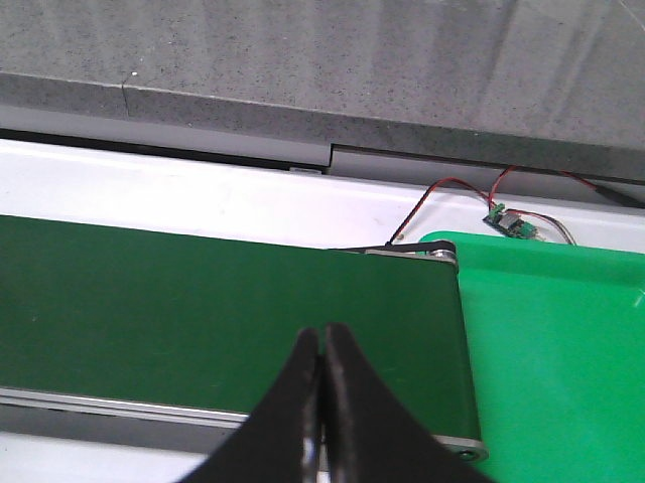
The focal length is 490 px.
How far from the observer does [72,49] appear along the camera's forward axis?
570 millimetres

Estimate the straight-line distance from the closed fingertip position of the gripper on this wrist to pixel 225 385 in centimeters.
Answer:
22.6

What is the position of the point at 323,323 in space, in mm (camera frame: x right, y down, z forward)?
(3, 69, 363)

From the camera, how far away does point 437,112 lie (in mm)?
540

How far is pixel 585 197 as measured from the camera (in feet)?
1.957

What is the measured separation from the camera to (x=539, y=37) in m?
0.714

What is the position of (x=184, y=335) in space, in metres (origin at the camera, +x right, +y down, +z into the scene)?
(-0.093, 0.074, 0.346)

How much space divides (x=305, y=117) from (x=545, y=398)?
0.346 metres

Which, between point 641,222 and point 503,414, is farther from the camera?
point 641,222

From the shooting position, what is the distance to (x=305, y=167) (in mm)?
602

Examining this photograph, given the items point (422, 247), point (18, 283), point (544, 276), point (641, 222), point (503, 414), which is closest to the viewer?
point (18, 283)

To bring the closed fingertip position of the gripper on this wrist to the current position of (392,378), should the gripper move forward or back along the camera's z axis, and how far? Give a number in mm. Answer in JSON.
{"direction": "forward", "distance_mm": 220}

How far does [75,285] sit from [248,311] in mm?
129

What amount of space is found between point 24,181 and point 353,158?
0.363m

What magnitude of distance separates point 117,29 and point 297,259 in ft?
1.359

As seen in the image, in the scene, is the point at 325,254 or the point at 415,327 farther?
the point at 325,254

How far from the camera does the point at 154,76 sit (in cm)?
54.3

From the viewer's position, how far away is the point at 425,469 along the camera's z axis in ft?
0.200

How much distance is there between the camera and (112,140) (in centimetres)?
59.3

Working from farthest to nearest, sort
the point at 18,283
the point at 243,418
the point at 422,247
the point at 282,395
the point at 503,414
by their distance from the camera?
the point at 422,247, the point at 503,414, the point at 18,283, the point at 243,418, the point at 282,395

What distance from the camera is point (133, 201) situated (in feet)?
1.754

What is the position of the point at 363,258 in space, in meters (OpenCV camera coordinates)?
(0.037, 0.024, 0.412)

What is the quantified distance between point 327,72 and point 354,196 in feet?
0.495

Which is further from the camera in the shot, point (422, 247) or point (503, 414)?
point (422, 247)

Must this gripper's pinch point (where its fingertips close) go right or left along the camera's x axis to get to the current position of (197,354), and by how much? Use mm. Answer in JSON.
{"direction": "left", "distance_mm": 85}

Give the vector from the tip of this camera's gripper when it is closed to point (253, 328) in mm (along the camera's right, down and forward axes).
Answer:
(-50, 39, 238)

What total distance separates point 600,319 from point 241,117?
1.337ft
